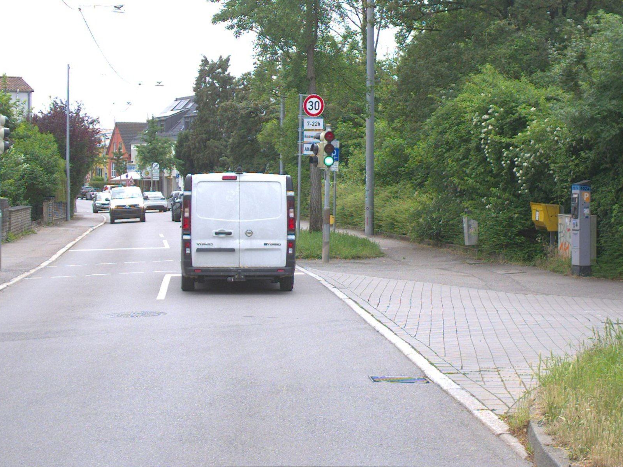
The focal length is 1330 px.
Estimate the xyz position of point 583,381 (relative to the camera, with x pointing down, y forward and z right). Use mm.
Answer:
(1028, 9294, 1896)

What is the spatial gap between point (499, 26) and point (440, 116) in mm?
4046

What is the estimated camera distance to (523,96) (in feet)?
96.3

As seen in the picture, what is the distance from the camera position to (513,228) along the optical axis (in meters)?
29.6

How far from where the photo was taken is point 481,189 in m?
34.0

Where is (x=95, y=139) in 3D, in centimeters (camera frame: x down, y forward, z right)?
(-530, 7524, -1220)

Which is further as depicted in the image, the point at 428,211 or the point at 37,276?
the point at 428,211

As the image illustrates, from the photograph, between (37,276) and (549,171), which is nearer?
(37,276)

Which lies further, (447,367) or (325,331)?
(325,331)

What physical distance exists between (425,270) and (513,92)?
462 cm

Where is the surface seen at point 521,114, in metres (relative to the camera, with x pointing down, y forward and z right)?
(-2.60, 29.38, 4.63)

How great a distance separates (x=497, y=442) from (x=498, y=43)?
2794 cm

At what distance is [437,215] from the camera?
123 feet

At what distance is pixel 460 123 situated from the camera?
31.3 metres

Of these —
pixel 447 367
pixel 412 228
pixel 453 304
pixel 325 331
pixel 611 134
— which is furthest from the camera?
pixel 412 228

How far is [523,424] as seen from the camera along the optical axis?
29.1 ft

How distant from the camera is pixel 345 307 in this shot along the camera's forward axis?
62.5 feet

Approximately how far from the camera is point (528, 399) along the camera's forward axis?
34.3 ft

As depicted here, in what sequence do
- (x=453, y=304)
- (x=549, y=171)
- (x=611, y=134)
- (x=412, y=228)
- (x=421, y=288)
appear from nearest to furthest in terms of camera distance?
1. (x=453, y=304)
2. (x=421, y=288)
3. (x=611, y=134)
4. (x=549, y=171)
5. (x=412, y=228)

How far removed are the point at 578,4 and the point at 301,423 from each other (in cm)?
3176

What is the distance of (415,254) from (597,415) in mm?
25294

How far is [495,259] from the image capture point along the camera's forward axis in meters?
30.6

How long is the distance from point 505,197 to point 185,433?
21895 mm
